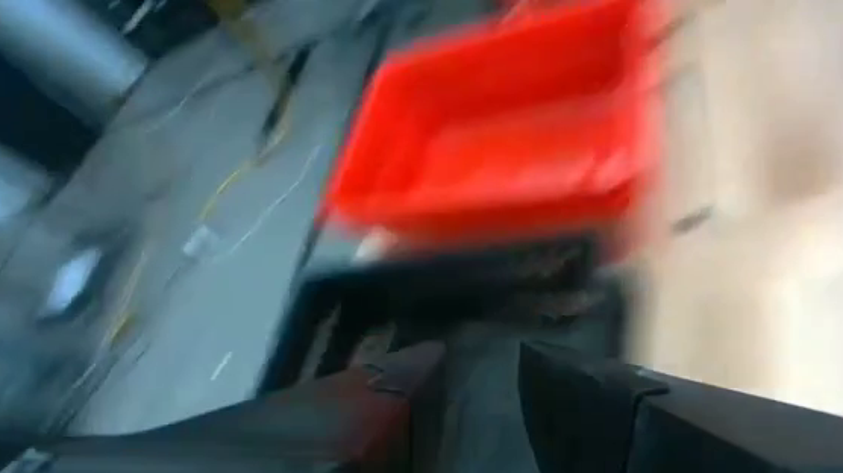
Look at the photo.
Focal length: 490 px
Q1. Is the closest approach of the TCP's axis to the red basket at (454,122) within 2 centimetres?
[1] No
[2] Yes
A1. [1]

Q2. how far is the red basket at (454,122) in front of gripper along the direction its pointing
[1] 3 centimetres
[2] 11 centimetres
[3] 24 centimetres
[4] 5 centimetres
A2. [3]

